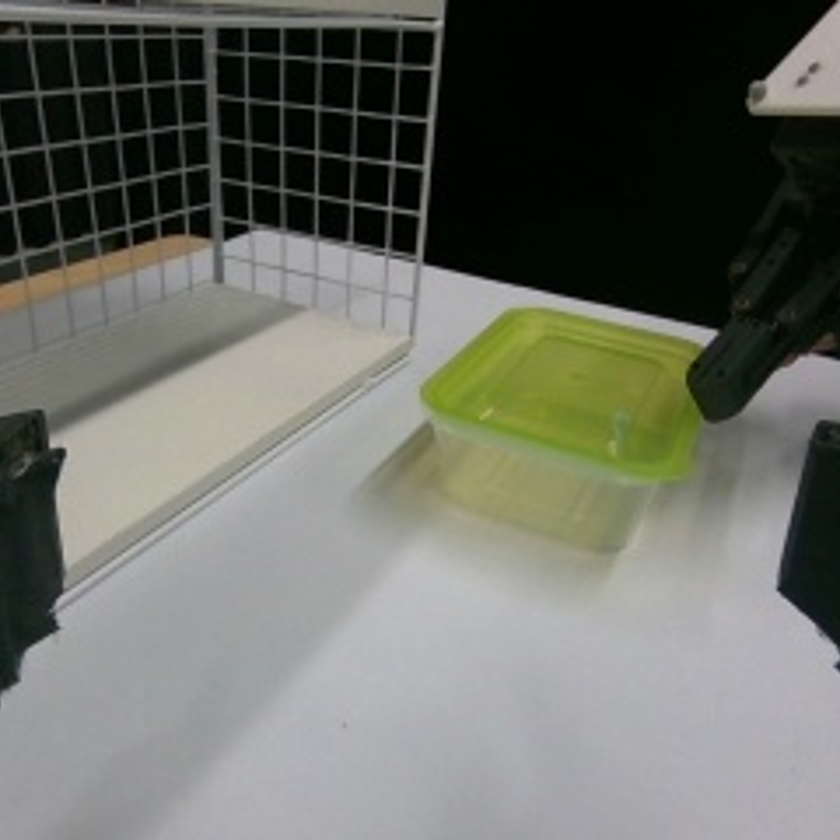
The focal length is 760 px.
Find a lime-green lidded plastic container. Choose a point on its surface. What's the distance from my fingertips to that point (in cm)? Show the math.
Where the fingertips would meet: at (415, 471), depth ≈ 11.4 cm
Lime-green lidded plastic container: at (561, 376), depth ≈ 38.9 cm
Forward = object depth - fingertip depth = 38.9 - 11.4 = 27.5 cm
Right of the fingertips ≈ 9.9 cm
Down from the fingertips ≈ -3.0 cm
Distance = sqrt(forward^2 + right^2 + down^2) = sqrt(27.5^2 + 9.9^2 + (-3.0)^2) = 29.4 cm
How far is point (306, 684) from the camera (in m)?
0.245
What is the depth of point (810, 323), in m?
0.300
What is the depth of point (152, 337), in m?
0.449
